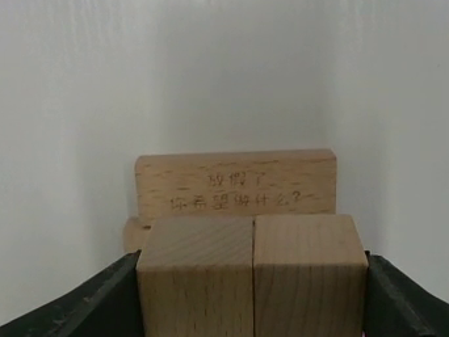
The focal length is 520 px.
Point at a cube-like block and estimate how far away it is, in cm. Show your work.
Pixel: (309, 262)
Edges: (255, 284), (364, 284)
Span in the image = 364 - 255 = 109 px
Physical span ~ 2.8 cm
Depth = focal length * physical span / span in the image = 520 * 2.8 / 109 = 13.4 cm
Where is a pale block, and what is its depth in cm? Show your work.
Pixel: (265, 182)
Edges: (136, 191), (335, 177)
Span in the image = sqrt((335 - 136)**2 + (191 - 177)**2) = 199 px
Physical span ~ 7.4 cm
Depth = focal length * physical span / span in the image = 520 * 7.4 / 199 = 19.3 cm
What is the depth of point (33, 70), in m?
0.183
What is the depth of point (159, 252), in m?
0.136
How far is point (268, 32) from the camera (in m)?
0.185
